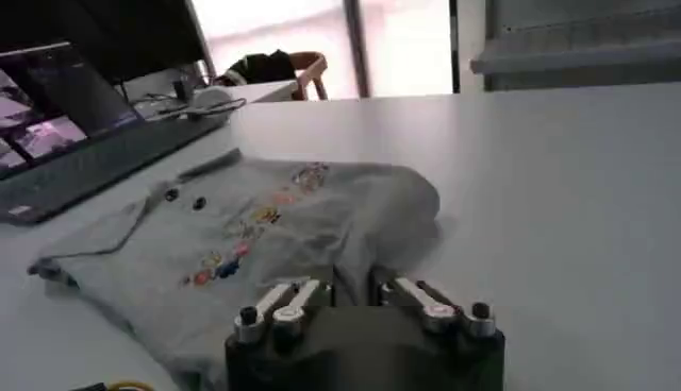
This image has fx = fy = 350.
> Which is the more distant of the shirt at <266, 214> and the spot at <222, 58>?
I'd go with the spot at <222, 58>.
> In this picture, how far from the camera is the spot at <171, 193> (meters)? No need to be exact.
0.35 meters or so.
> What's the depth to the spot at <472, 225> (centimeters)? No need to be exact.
I'd say 25 centimeters.
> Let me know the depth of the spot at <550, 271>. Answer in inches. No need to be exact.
8 inches, roughly.
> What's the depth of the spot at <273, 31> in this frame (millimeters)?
It's about 2049 millimeters away.
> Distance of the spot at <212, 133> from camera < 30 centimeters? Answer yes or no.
No.
